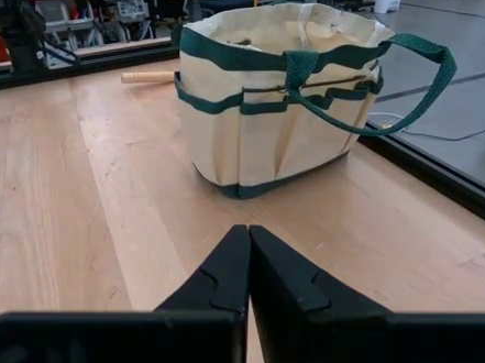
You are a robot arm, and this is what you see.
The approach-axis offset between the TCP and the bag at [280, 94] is 7.1 in.
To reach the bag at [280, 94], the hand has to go right.
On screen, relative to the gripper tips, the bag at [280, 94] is higher.
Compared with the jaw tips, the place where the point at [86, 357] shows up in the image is lower.
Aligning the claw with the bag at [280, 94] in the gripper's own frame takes 1.7 in right and 0.8 in up.
